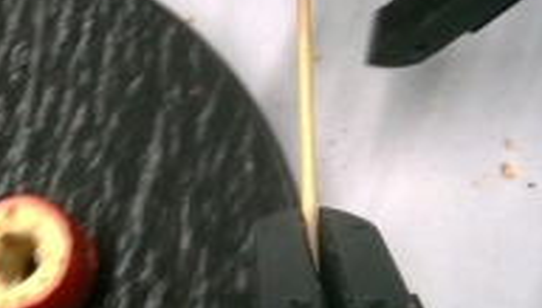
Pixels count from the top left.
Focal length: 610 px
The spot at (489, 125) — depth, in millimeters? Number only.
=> 169
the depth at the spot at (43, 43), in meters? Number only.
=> 0.163
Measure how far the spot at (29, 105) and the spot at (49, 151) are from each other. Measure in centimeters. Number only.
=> 1.4
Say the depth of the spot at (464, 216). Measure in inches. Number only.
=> 6.2
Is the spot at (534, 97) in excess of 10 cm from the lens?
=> Yes
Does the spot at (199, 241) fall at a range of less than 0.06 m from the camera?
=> No
